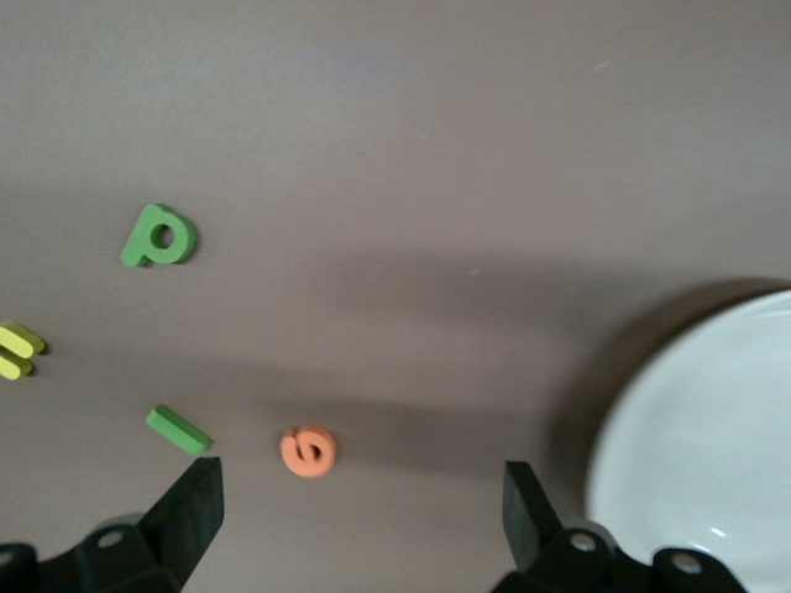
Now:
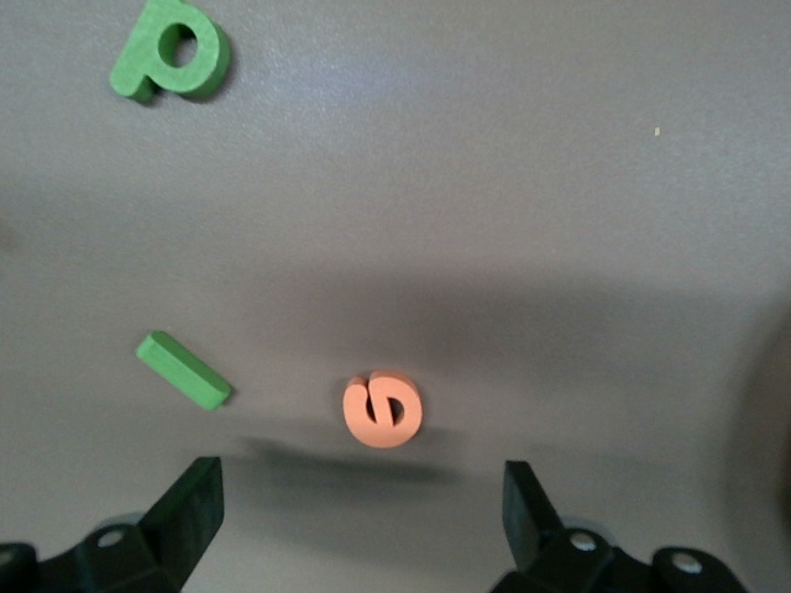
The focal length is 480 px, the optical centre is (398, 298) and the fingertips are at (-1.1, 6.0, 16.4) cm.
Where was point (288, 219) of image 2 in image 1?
[238, 332]
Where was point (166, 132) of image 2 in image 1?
[157, 283]
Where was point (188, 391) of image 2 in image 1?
[180, 444]
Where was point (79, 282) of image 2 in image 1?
[107, 375]
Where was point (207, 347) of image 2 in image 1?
[191, 414]
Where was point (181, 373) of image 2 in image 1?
[175, 433]
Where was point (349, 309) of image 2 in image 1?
[280, 387]
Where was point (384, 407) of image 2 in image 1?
[308, 451]
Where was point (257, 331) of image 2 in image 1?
[223, 403]
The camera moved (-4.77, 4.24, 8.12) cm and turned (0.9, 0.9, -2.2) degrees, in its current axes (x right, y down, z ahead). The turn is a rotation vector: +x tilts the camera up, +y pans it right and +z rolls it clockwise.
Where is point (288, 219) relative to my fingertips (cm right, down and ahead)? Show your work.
Same point in image 1: (238, 332)
Lens distortion: small
With the camera's turn undone = (238, 332) rotated by (-0.9, -0.9, 2.2) degrees = (228, 333)
Parallax in y = 333 − 219 = 114 px
Pixels from centre = 333 − 298 = 35 px
Depth = (focal length × move down − pixels from centre × move ahead) / parallax = (480 × 4.24 − 35 × 8.12) / 114 = (2035.2 − 284.2) / 114 = 1751 / 114 = 15.4 cm
Right of the camera = (x − centre x) × depth / focal length = (288 − 398) × 15.4 / 480 = -3.5 cm
Down from the camera = (y − centre y) × depth / focal length = (219 − 298) × 15.4 / 480 = -2.5 cm
Offset = (right, down, depth) − fingertips = (-3.5, -2.5, 15.4) − (-1.1, 6.0, 16.4) = (-2.4, -8.5, -1.0) cm
If I closed now, would that point be between the fingertips? no
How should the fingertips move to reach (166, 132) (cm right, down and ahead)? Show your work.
Same point in image 1: (157, 283)
Lens distortion: small
With the camera's turn undone = (157, 283) rotated by (-0.9, -0.9, 2.2) degrees = (148, 281)
Parallax in y = 281 − 132 = 149 px
Pixels from centre = 281 − 298 = -17 px
Depth = (focal length × move down − pixels from centre × move ahead) / parallax = (480 × 4.24 − (-17) × 8.12) / 149 = (2035.2 − (-138.04)) / 149 = 2173.24 / 149 = 14.6 cm
Right of the camera = (x − centre x) × depth / focal length = (166 − 398) × 14.6 / 480 = -7.1 cm
Down from the camera = (y − centre y) × depth / focal length = (132 − 298) × 14.6 / 480 = -5.0 cm
Offset = (right, down, depth) − fingertips = (-7.1, -5.0, 14.6) − (-1.1, 6.0, 16.4) = (-6.0, -11.0, -1.8) cm
If I closed now, would that point be between the fingertips? no
